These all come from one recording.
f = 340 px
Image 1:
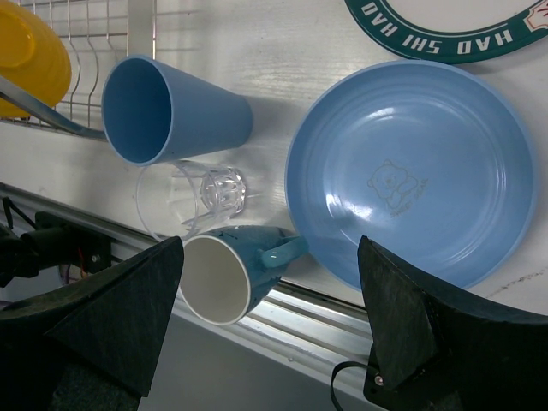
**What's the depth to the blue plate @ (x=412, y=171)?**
about 291 mm

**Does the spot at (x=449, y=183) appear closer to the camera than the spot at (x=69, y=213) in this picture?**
yep

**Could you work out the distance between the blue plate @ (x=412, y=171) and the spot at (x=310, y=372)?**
about 247 mm

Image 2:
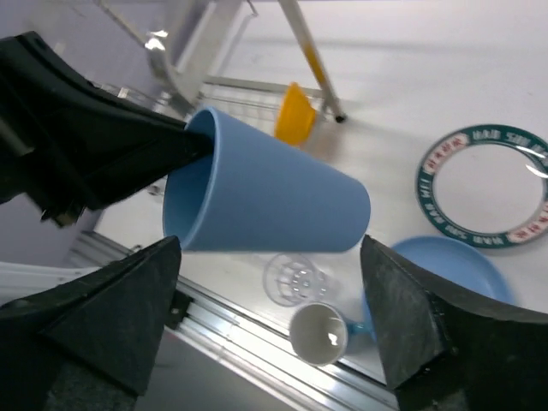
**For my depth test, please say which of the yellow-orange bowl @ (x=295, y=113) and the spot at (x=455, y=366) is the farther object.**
the yellow-orange bowl @ (x=295, y=113)

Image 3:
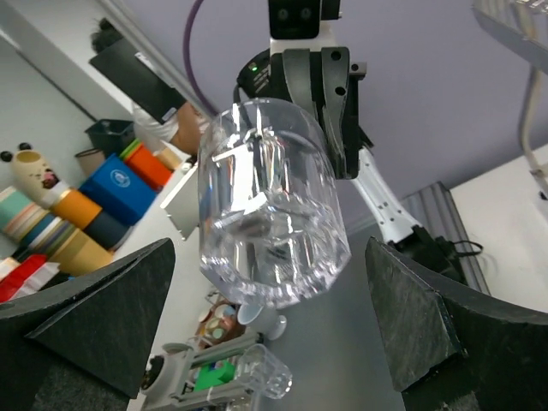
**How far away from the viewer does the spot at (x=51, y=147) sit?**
about 2456 mm

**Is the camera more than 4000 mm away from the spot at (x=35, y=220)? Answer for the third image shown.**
nope

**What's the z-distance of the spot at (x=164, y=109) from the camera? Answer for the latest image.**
about 823 mm

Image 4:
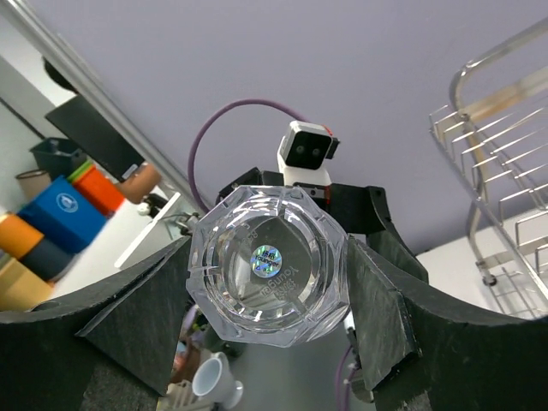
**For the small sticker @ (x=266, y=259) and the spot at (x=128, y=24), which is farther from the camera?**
the spot at (x=128, y=24)

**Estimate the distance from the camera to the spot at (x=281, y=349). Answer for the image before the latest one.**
about 776 mm

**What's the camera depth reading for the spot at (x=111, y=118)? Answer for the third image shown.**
about 2875 mm

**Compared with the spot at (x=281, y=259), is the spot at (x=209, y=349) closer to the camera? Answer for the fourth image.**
nope

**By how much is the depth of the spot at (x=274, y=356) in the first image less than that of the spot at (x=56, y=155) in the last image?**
2060 mm

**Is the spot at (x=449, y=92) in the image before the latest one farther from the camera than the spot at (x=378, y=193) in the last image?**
yep

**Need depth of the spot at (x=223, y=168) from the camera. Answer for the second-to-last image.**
about 160 mm

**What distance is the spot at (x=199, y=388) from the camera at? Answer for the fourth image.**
about 753 mm

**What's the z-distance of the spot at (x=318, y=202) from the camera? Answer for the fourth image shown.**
about 335 mm

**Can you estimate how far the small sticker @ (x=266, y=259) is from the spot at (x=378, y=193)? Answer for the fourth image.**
about 240 mm

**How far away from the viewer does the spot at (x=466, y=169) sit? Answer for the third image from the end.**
about 536 mm

